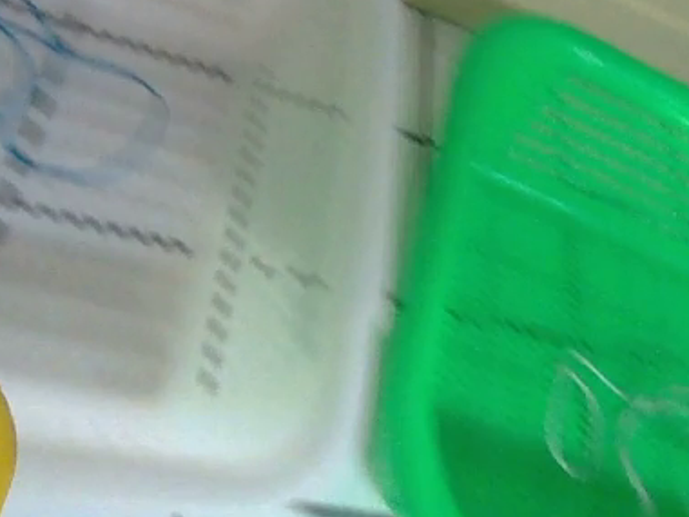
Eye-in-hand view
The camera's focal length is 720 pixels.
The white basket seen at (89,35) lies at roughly 351 millimeters from the camera.
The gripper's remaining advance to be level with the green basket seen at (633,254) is 296 millimeters.
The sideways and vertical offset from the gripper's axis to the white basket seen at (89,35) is 133 millimeters to the left and 30 millimeters down.
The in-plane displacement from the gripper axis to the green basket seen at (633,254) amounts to 167 millimeters to the right and 174 millimeters down.
